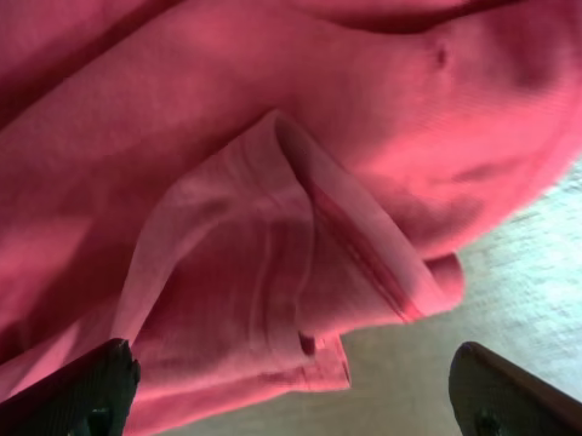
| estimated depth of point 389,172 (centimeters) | 10.5 |
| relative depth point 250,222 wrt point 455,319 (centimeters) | -2.7 |
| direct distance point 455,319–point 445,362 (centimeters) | 2.1 |
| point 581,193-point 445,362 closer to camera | point 581,193 |
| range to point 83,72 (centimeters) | 11.0 |
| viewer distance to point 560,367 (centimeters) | 14.7 |
